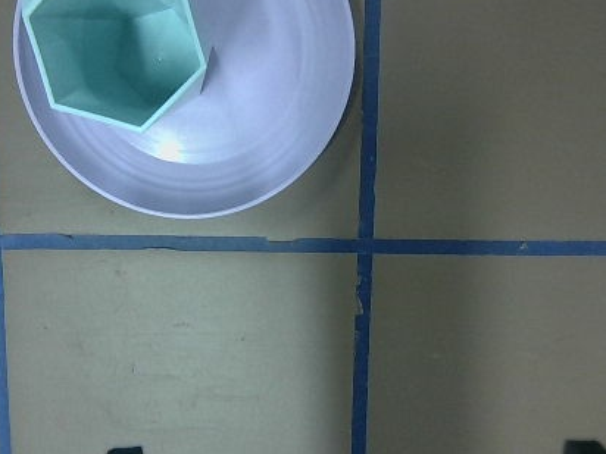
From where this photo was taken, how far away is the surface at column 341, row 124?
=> around 43.0 cm
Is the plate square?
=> No, it's round.
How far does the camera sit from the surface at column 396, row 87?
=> around 42.9 cm
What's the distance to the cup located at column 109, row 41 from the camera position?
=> around 40.4 cm
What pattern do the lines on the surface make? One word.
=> Grid
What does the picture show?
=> A teal angular cup sits on a pale lavender plate, on a tan surface marked with crossing strips of blue tape.
